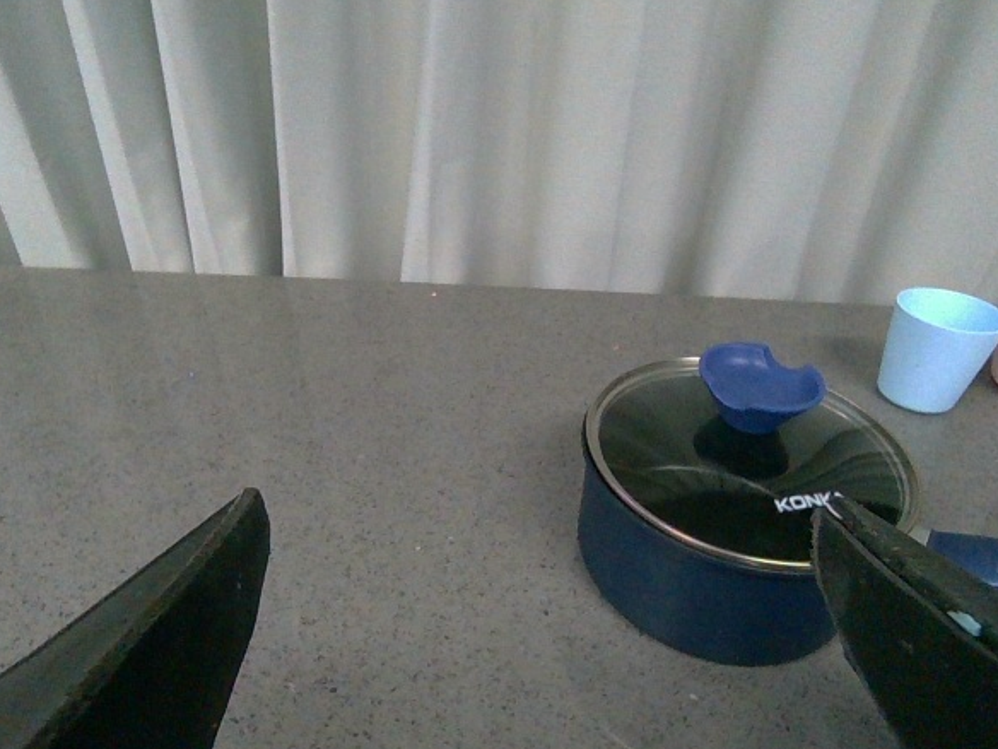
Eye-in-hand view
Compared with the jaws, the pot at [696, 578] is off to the right.
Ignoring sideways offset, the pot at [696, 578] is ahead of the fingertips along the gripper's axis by 150 millimetres.
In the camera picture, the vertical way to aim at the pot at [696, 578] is down.
